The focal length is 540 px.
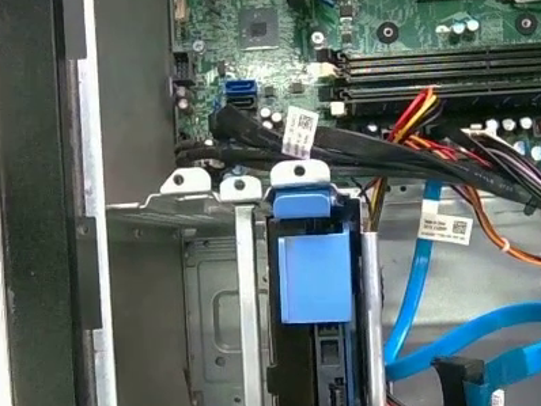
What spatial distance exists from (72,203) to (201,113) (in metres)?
0.16

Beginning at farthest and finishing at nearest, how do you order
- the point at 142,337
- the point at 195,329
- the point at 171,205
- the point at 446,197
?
the point at 195,329 > the point at 446,197 > the point at 142,337 > the point at 171,205

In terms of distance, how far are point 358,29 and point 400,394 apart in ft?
0.68

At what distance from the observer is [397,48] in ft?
0.98

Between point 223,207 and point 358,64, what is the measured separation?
151 millimetres

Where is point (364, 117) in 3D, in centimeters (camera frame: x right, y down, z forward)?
(5.1, -4.5, 29.2)

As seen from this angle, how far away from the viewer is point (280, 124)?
0.30 m

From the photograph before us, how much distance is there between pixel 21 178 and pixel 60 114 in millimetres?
20

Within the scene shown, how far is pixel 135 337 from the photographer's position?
22.3 cm

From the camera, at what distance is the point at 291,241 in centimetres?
15.9

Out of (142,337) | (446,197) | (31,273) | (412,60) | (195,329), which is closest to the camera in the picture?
(31,273)

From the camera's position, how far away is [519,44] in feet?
0.94

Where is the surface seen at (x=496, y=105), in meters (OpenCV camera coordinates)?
(0.119, -0.051, 0.280)

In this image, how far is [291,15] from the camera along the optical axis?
1.014ft

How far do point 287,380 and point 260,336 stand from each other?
0.02m

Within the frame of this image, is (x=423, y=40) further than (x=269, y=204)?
Yes

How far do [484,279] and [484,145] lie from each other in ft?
0.28

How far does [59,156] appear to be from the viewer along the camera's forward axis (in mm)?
152

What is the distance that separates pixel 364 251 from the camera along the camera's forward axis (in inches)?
6.57

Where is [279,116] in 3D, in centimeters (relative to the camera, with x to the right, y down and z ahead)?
(0.5, -4.6, 29.5)

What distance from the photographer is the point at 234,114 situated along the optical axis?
0.25 m

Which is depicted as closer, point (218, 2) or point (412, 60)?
point (412, 60)
